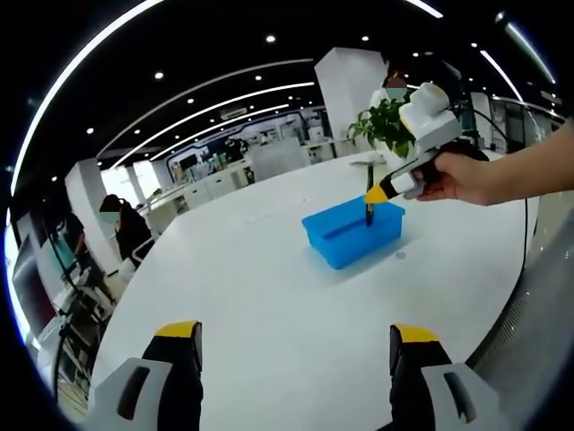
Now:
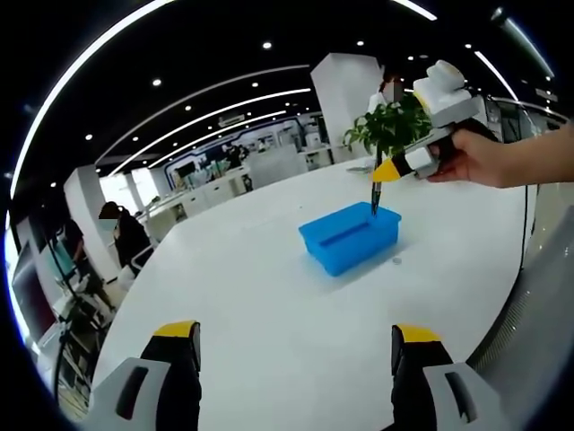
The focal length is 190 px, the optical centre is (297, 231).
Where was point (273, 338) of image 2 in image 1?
[275, 332]
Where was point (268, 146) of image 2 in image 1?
[271, 139]
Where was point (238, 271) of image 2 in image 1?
[239, 264]
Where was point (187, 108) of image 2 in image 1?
[190, 101]
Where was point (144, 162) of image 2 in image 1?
[146, 154]
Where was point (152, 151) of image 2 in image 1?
[154, 144]
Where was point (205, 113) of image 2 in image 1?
[208, 106]
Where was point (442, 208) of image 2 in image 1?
[446, 205]
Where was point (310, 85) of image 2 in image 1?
[314, 79]
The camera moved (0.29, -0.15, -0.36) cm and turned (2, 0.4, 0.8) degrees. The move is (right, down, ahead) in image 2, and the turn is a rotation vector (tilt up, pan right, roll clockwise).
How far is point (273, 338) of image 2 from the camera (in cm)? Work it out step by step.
Same point in image 1: (275, 332)
Lens distortion: too large to triangulate
Estimated depth: about 23.0 cm
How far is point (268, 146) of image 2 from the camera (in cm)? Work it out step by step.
Same point in image 1: (271, 139)
Lens distortion: too large to triangulate
Estimated depth: about 473.3 cm
